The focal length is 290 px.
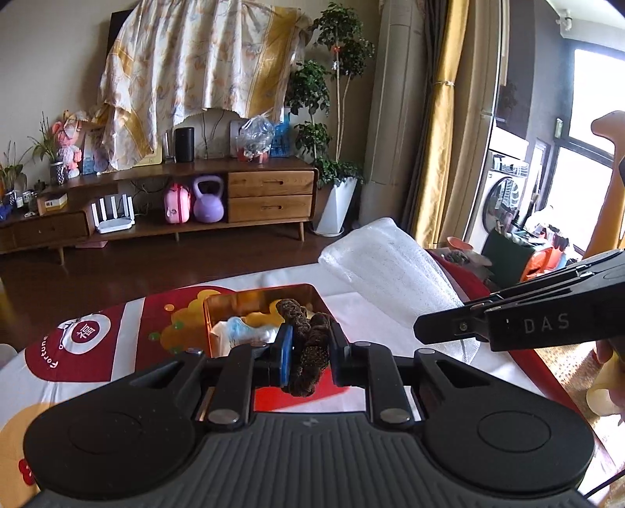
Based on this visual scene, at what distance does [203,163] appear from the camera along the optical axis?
5.151 feet

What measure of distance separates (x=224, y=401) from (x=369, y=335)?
17.23 inches

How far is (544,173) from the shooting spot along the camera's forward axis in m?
2.12

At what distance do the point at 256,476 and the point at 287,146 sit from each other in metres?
1.94

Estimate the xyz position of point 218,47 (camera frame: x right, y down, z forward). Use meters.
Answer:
(-0.513, -1.194, 1.268)

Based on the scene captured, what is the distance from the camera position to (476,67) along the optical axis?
1246 mm

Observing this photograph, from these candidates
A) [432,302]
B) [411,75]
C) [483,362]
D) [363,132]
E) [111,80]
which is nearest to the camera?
[432,302]

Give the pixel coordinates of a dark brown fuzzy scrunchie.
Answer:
[309, 343]

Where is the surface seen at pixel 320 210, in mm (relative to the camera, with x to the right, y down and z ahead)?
(70, -313, 1825)

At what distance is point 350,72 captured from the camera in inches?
58.90

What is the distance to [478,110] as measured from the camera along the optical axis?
139.3 centimetres

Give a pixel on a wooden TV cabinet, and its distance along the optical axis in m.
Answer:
(195, 203), 1.529 m

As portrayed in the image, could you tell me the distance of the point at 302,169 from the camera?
5.298 ft

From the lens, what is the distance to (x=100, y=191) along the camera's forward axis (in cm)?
134.3

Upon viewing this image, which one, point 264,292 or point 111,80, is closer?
point 264,292

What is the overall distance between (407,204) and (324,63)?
1.04 metres

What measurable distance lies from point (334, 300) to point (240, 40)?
1.57 metres

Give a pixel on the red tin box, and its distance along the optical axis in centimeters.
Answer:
(258, 296), 46.7 centimeters

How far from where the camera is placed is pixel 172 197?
144.3cm

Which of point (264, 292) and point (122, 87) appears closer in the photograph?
point (264, 292)
